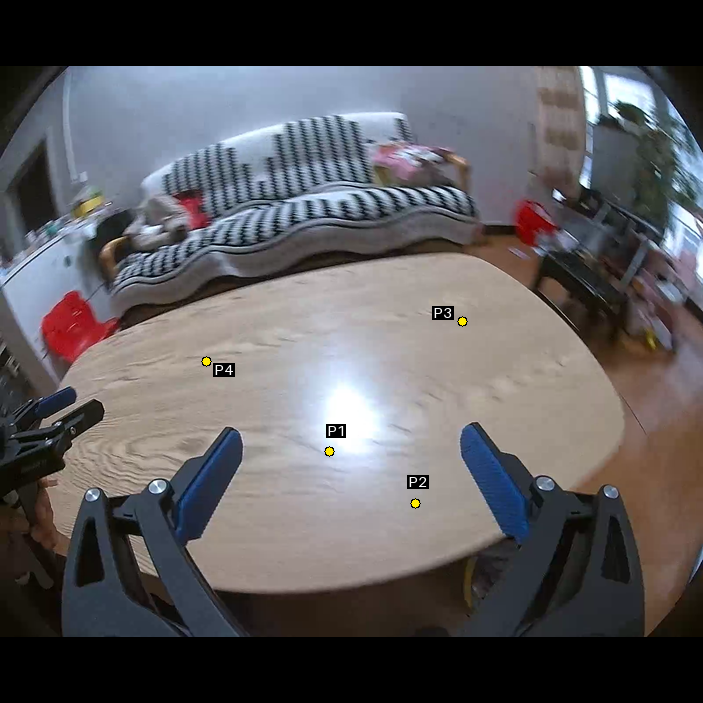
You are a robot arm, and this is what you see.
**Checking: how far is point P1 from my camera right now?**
About 25.3 centimeters

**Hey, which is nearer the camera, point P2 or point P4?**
Point P2

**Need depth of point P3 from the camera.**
About 37.2 centimeters

